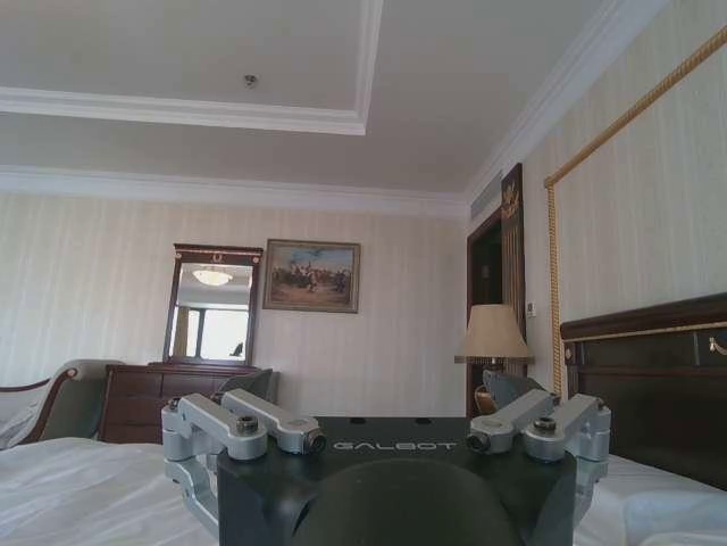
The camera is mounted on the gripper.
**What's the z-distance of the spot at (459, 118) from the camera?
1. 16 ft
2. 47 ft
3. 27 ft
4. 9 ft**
4.

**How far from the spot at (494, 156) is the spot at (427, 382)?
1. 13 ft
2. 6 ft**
2.

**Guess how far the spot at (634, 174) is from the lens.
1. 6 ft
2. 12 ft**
1.

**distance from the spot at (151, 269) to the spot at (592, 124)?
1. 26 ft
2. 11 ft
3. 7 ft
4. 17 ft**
2.

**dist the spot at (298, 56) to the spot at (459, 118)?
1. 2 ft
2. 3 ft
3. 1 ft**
2.

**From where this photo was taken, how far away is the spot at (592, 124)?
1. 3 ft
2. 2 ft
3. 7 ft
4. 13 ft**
3.

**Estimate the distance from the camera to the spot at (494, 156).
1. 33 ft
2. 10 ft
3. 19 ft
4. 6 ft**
2.

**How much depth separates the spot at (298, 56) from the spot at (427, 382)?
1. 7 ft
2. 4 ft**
2.

